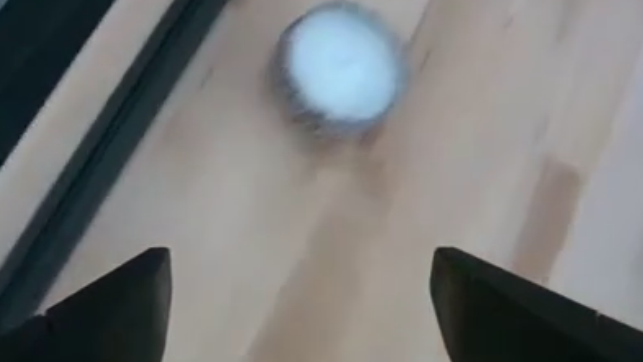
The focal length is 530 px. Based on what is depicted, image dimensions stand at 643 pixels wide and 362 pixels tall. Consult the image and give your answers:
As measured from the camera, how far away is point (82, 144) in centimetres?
22.7

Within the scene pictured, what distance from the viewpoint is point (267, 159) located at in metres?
0.268

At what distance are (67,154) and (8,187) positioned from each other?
31 mm

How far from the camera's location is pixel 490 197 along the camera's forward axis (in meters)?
0.305

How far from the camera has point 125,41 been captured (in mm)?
247

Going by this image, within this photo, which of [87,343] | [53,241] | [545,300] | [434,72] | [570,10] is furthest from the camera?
[570,10]

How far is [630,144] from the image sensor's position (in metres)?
0.341

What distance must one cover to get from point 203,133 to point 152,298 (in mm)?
179

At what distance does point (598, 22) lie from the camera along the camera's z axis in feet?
1.139

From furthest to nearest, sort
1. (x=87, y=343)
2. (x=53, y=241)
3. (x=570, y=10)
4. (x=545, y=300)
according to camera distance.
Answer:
(x=570, y=10) → (x=53, y=241) → (x=545, y=300) → (x=87, y=343)

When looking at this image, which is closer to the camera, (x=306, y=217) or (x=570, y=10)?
(x=306, y=217)

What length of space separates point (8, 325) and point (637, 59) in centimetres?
38.1

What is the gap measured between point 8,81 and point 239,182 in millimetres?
431

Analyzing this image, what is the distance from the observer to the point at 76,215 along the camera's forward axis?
8.84 inches

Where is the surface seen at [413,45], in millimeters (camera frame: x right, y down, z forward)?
(50, -76, 304)

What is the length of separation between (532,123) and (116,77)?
9.11 inches

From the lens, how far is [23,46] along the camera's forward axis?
0.556 metres

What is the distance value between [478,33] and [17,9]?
50.8 cm

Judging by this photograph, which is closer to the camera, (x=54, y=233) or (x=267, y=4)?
(x=54, y=233)

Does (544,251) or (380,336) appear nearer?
(380,336)

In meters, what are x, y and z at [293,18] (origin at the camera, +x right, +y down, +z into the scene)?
(-0.016, -0.086, 0.283)

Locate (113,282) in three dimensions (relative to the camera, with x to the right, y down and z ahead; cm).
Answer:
(-3.4, 1.7, 8.3)

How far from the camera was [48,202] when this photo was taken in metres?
0.219
